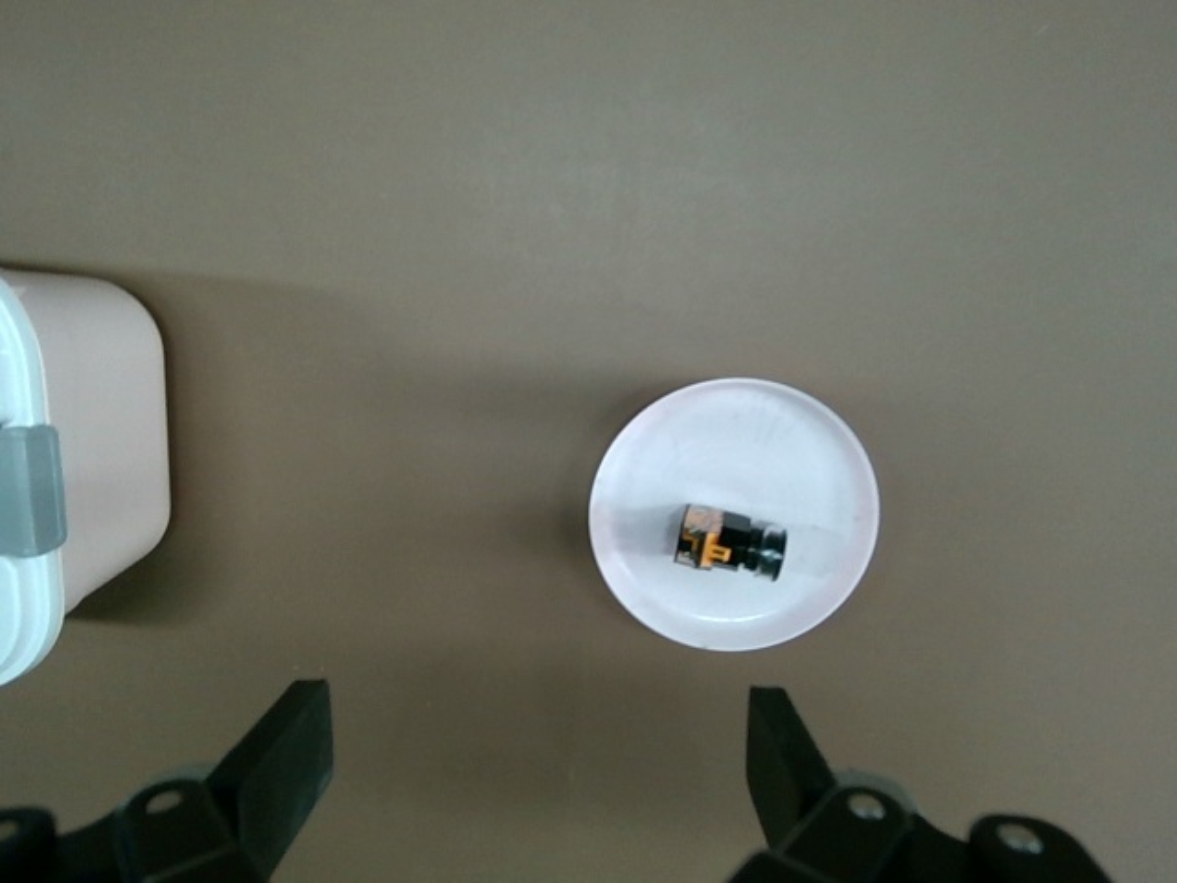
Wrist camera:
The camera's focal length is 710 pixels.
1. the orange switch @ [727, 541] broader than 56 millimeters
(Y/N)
N
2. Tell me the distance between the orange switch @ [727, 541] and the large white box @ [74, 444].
369 millimeters
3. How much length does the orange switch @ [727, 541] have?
65 millimeters
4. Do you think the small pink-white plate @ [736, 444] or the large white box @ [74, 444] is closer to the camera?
the large white box
